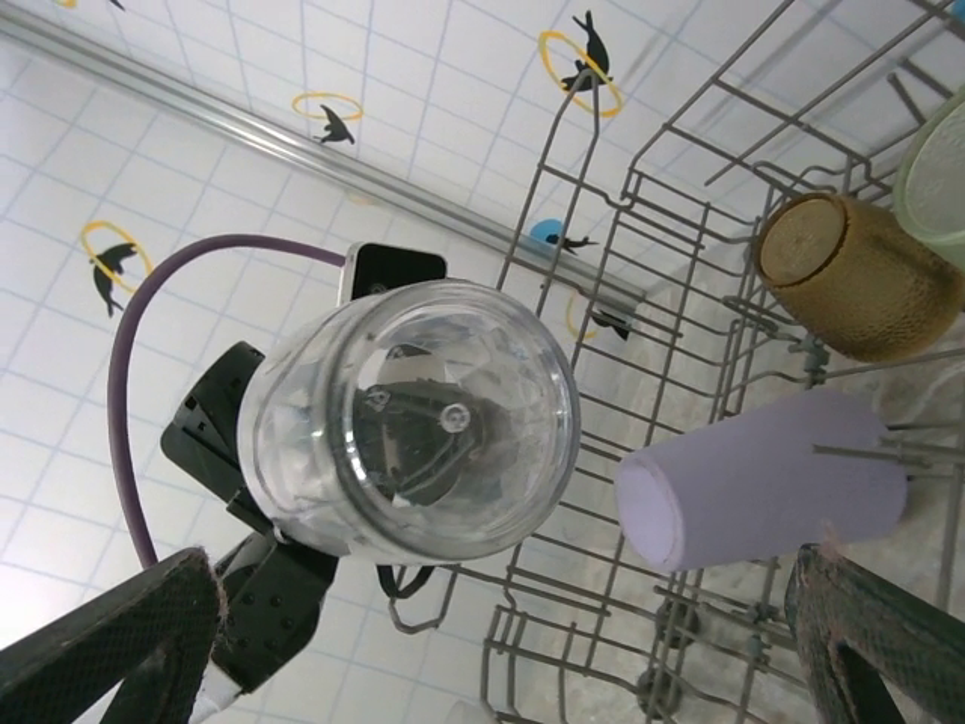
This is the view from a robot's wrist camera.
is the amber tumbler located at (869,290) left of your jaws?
No
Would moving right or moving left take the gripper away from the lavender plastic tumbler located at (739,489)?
Left
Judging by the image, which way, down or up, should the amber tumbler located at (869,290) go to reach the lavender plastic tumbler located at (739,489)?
Down
